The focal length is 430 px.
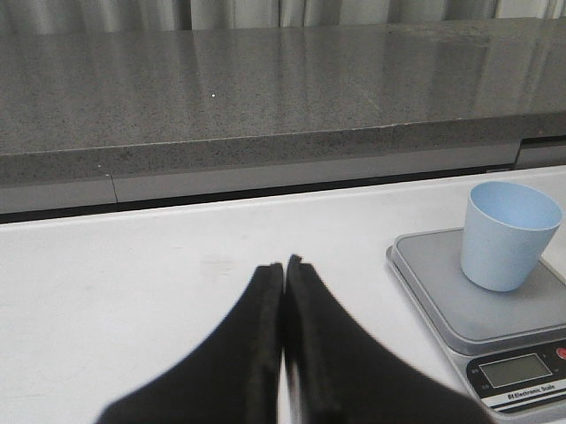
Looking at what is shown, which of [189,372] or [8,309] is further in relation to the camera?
[8,309]

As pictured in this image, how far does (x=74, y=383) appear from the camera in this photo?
1.208 ft

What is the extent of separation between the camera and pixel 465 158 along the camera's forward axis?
2.142 ft

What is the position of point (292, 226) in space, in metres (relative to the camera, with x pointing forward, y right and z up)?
(0.552, 0.011, -0.044)

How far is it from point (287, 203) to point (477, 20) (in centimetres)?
87.1

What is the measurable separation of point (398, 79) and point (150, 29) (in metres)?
0.62

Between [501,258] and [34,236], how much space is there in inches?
20.31

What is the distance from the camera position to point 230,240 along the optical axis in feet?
1.73

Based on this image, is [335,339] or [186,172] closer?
[335,339]

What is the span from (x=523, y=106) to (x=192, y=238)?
50.5cm

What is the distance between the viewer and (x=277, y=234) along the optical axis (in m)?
0.54

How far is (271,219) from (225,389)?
50.1 centimetres

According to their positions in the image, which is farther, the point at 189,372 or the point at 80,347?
the point at 80,347

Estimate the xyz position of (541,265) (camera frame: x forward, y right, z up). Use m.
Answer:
(0.434, 0.256, -0.073)

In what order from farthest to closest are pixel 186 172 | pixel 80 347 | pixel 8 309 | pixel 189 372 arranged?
pixel 186 172 → pixel 8 309 → pixel 80 347 → pixel 189 372

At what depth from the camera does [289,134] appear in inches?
22.03

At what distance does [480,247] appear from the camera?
38.7cm

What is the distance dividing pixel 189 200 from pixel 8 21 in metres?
0.73

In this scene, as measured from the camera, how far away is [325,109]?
630 mm

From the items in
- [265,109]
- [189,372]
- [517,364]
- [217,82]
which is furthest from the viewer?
[217,82]

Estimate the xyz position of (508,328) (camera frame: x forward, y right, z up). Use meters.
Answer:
(0.373, 0.191, -0.116)

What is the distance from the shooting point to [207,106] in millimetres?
635

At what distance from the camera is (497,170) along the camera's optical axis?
0.68 metres
